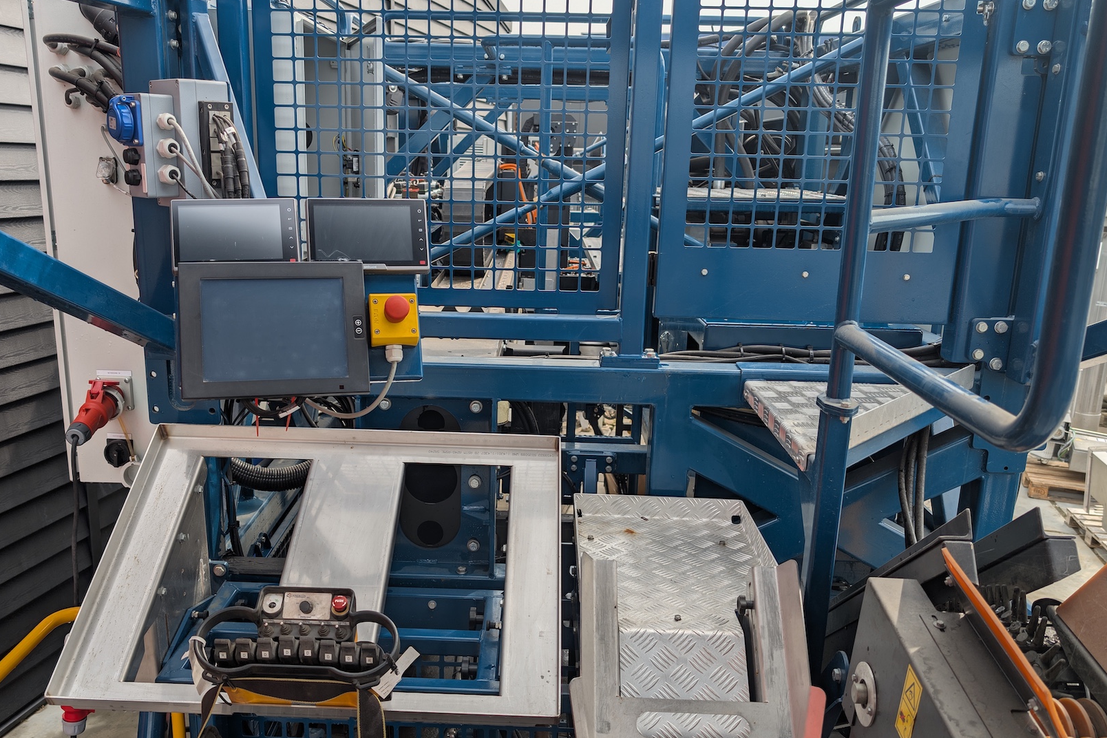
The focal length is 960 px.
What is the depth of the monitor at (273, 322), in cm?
147.1
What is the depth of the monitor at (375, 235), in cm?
153.6
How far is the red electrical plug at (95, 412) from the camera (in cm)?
186.5
